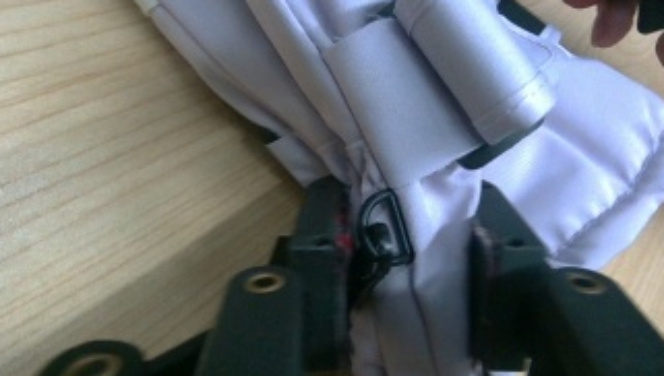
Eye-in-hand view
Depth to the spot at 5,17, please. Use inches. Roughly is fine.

4 in

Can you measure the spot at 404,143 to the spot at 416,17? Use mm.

23 mm

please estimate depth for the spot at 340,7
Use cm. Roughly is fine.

9 cm

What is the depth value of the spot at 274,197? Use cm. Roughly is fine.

11 cm

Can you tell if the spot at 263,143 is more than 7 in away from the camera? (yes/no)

No

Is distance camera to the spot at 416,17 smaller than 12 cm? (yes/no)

Yes

